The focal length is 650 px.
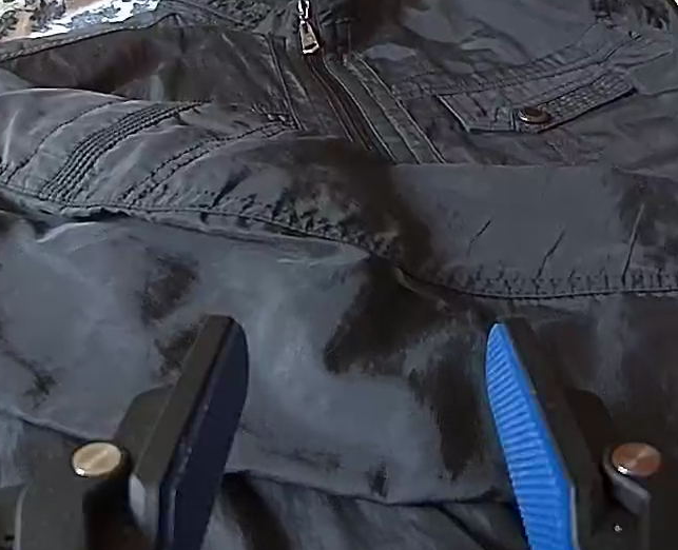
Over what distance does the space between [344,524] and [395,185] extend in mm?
151

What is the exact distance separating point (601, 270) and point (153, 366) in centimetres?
14.8

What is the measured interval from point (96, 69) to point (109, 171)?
141 mm

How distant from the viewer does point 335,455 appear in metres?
0.16

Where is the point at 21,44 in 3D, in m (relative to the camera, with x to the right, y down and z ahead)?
(-0.206, -0.139, 0.361)

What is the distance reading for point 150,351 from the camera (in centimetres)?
18.5

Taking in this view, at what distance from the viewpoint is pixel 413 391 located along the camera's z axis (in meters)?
0.16

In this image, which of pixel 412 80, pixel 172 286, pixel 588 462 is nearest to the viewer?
pixel 588 462

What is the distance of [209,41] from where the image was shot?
1.273 feet

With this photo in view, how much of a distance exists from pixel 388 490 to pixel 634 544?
87mm

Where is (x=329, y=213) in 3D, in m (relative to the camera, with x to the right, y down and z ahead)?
(-0.003, -0.021, 0.222)

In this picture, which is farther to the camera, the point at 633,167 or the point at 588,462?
the point at 633,167

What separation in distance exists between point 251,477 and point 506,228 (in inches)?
5.25

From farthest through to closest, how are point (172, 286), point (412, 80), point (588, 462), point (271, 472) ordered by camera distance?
1. point (412, 80)
2. point (172, 286)
3. point (271, 472)
4. point (588, 462)

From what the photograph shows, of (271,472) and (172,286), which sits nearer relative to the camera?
(271,472)

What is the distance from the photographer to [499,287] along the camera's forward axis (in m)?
0.22

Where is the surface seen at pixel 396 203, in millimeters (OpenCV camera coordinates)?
(22, -27, 247)

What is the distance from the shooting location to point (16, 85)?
31.0 centimetres

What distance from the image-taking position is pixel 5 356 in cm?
18.0

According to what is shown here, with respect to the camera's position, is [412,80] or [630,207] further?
[412,80]

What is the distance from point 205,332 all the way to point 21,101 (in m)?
0.24

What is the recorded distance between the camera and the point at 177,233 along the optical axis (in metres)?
0.22

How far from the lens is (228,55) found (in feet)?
1.23
